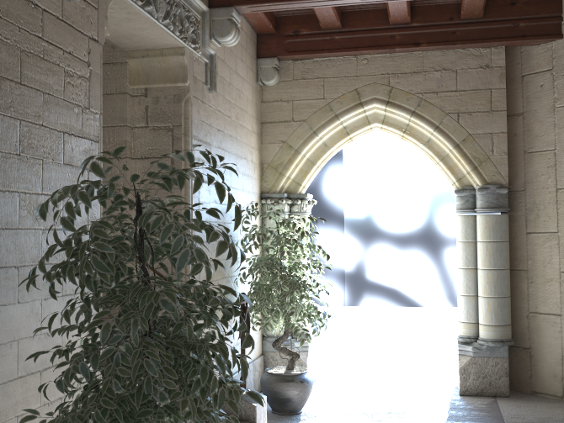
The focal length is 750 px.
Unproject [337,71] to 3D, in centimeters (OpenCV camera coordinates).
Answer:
(50, -124, 662)

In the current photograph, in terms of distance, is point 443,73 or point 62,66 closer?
point 62,66

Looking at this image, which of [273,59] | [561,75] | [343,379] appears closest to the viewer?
[561,75]

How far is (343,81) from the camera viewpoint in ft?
21.7

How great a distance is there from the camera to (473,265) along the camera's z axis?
255 inches

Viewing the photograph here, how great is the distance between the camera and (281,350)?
18.7ft

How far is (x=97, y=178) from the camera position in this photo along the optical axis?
338 centimetres

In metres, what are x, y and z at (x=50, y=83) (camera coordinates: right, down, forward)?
(-0.93, -0.52, 2.97)

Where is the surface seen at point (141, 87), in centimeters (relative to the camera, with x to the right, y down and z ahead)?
(-91, -80, 476)

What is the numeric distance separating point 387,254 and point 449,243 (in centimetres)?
68

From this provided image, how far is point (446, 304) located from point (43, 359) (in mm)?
5977

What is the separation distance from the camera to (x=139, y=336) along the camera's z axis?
231cm

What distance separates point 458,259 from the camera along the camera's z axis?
6.57 meters

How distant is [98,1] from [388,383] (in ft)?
15.2

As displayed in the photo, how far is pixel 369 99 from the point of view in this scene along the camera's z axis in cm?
657

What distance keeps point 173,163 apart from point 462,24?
298 centimetres

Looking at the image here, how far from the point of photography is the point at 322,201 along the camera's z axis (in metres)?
8.49

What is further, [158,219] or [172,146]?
[172,146]

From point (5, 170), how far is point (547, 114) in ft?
15.9

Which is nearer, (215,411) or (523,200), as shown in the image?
(215,411)

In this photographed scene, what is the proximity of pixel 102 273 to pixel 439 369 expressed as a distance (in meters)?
5.97

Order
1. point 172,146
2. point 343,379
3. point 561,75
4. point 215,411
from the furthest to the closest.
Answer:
point 343,379 → point 561,75 → point 172,146 → point 215,411

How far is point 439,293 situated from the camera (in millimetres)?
8212
